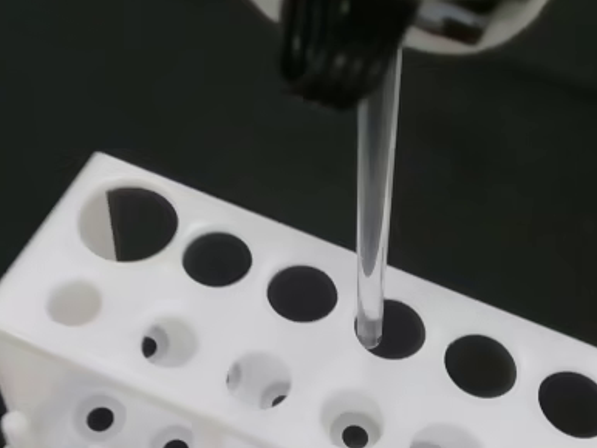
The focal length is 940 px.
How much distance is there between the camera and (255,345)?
10.76 inches

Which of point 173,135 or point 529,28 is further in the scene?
point 529,28

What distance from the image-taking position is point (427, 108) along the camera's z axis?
44.8cm

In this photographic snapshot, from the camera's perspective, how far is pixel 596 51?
0.480 meters

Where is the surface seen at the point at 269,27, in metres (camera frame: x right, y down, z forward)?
(-0.014, -0.098, 0.469)

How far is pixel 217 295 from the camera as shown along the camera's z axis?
281 millimetres

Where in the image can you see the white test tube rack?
(350, 447)

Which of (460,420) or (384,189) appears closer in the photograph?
(384,189)

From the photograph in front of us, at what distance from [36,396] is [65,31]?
0.671 feet

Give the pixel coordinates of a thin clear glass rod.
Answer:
(375, 215)

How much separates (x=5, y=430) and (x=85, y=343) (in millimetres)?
35

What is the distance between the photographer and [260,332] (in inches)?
10.86

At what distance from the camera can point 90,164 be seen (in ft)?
1.001

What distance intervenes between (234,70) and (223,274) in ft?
0.589

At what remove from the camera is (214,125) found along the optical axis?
431mm

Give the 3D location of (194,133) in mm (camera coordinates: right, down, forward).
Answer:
(-47, -41, 427)

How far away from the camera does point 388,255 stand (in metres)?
0.400

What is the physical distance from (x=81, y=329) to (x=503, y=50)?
0.942 feet

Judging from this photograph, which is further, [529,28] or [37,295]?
[529,28]
